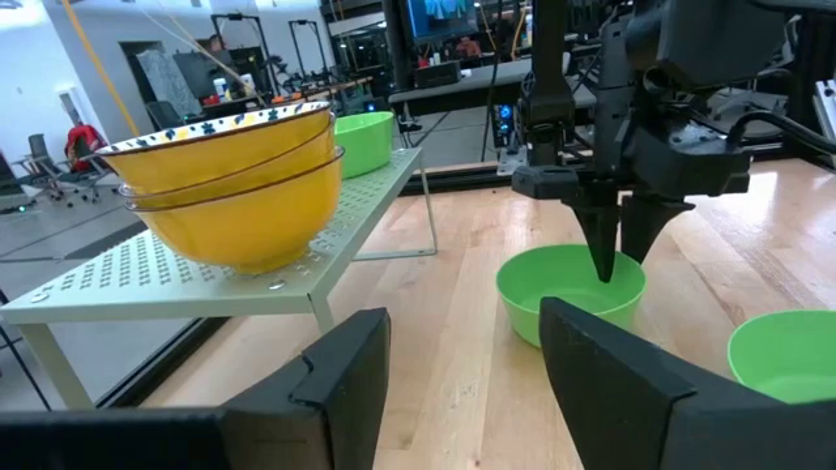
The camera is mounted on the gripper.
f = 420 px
<question>Do your fingertips sit left of the plain green mini bowl located at [550, 272]?</question>
<answer>Yes</answer>
<question>Would the top green bowl located at [363, 129] be to the left of the fingers in this picture?</question>
<answer>Yes</answer>
<question>Which way, left or right, should the patterned bowl located at [166, 161] be dragged across the image to reach the top green bowl located at [363, 129]?</question>
<answer>right</answer>
<question>Is the top green bowl located at [363, 129] supposed to come closer to the camera or go farther from the camera to get to the patterned bowl located at [166, 161]?</question>
<answer>closer</answer>
<question>Is advancing the gripper 0.2m too little to take its fingertips up to the plain green mini bowl located at [550, 272]?</question>
<answer>Yes</answer>
<question>To bring the patterned bowl located at [166, 161] over to the plain green mini bowl located at [550, 272], does the robot need to move it down or up in the image?</question>
<answer>down</answer>
